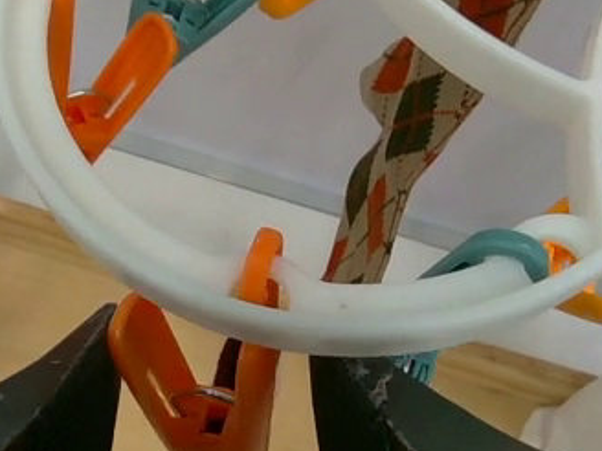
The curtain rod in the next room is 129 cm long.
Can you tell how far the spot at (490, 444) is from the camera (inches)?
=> Estimated at 3.3 in.
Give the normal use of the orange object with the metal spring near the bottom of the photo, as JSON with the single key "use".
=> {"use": "clipping laundry in place to dry"}
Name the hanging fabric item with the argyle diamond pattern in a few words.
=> an argyle sock
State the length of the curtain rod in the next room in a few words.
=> 129 cm
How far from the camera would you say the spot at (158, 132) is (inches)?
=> About 26.5 in.
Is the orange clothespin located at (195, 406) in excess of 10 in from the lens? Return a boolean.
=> false
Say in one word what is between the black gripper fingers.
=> Clothespin
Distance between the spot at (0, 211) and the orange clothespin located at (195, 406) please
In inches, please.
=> Just about 18.3 in.
